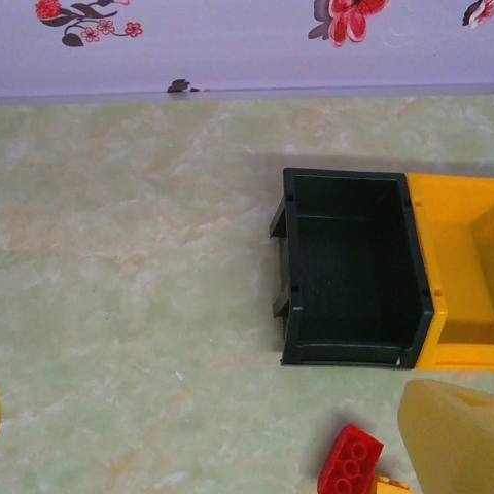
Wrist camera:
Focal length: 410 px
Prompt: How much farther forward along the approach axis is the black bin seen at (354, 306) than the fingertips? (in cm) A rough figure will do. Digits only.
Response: 27

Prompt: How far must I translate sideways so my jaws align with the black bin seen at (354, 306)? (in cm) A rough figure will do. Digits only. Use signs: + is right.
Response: 16

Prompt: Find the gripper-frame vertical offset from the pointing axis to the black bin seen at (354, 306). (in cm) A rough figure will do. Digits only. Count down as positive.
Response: 18

